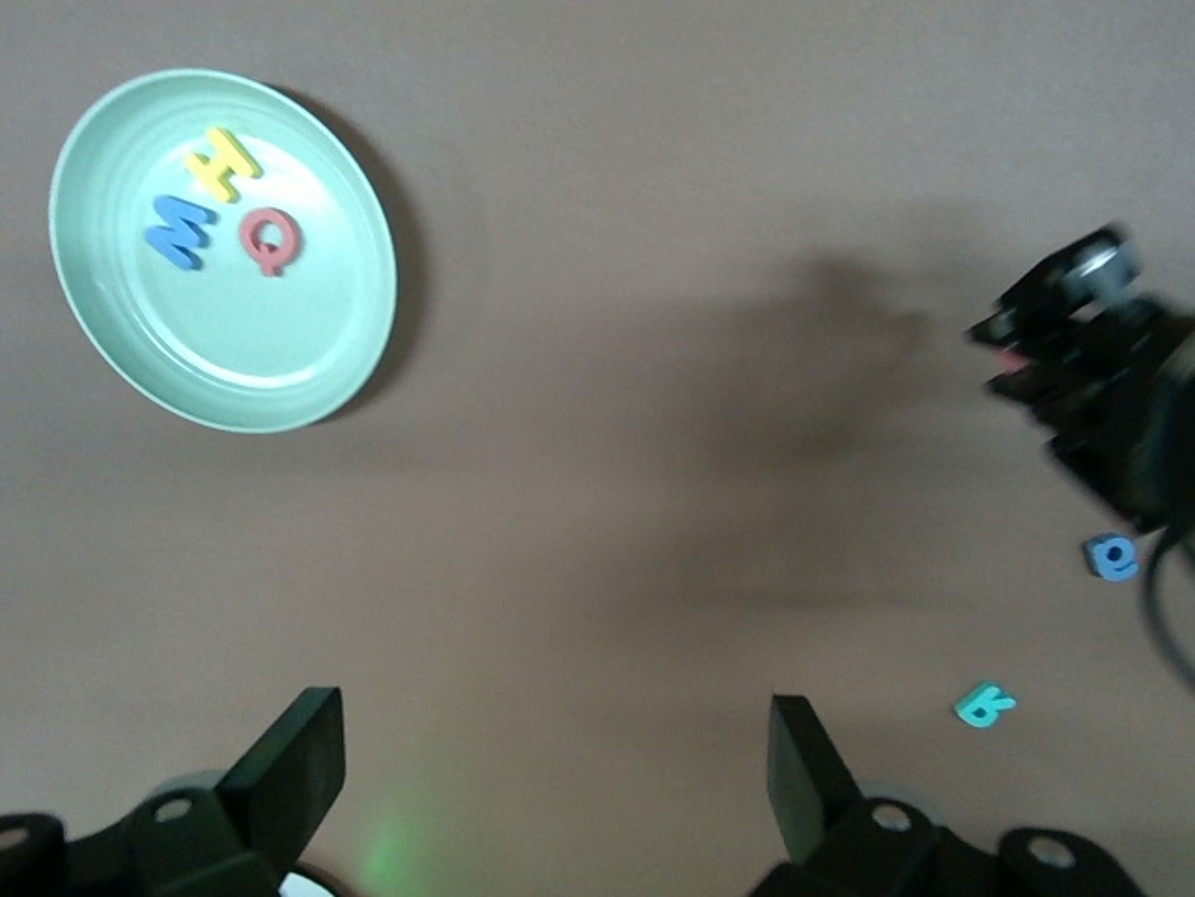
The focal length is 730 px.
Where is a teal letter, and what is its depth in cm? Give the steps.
Position in the image: (984, 707)
Edge pixels: (964, 722), (1002, 690)
Apparent span = √((1002 − 964)² + (722 − 690)²) = 50 px
Physical span ≈ 3.6 cm
Distance from the camera = focal length × physical span ÷ apparent span = 730 × 3.6 ÷ 50 = 52.6 cm
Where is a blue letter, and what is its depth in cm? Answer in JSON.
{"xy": [1113, 555], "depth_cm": 47.3}
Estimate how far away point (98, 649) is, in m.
0.539
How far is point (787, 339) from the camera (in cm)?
43.5
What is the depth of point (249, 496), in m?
0.489
